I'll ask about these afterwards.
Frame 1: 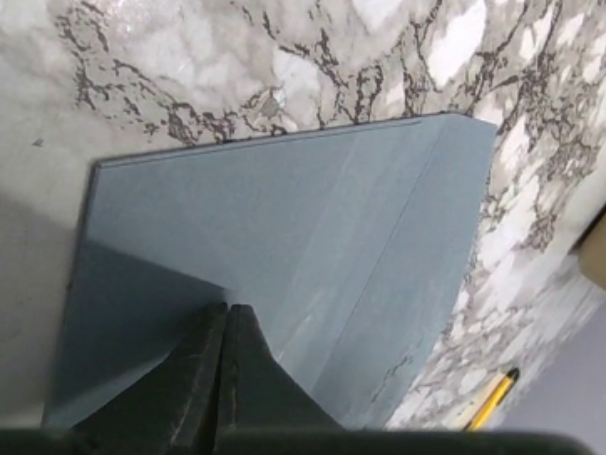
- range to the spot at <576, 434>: 0.88 metres
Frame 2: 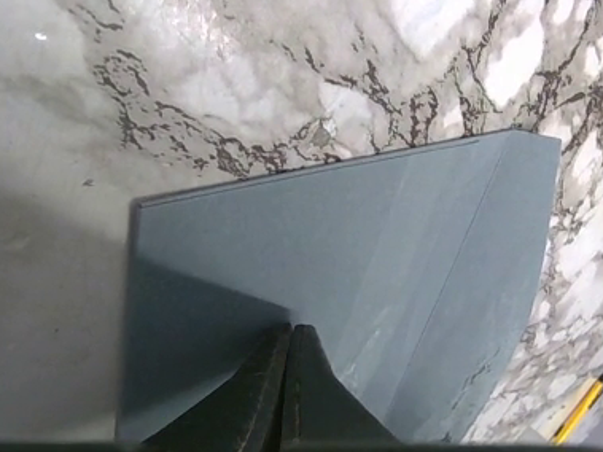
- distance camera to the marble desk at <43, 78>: 0.08 metres
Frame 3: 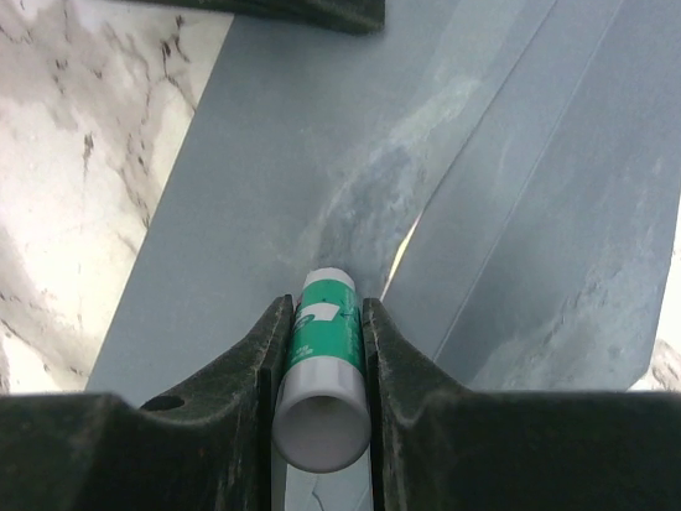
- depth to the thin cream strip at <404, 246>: 0.16 metres
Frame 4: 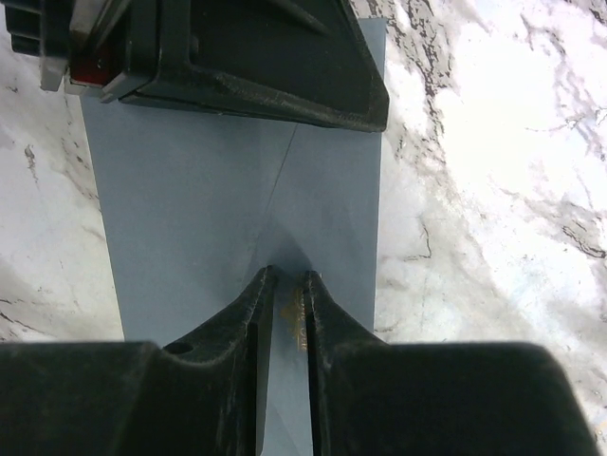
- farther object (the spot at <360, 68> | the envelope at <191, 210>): the envelope at <191, 210>
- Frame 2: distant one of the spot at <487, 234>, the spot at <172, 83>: the spot at <487, 234>
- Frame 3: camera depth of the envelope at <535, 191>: 0.15 metres
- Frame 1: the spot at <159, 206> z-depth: 0.11 metres
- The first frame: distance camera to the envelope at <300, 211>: 0.15 metres
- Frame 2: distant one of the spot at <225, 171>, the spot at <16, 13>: the spot at <225, 171>
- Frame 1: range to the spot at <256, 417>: 0.08 metres
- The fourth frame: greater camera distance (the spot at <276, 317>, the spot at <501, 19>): the spot at <276, 317>
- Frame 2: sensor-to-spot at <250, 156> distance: 0.11 metres
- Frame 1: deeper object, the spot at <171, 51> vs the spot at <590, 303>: the spot at <590, 303>
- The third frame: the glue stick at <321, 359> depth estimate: 0.11 metres
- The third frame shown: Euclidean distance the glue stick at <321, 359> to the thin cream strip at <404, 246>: 0.07 metres
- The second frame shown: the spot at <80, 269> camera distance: 0.10 metres
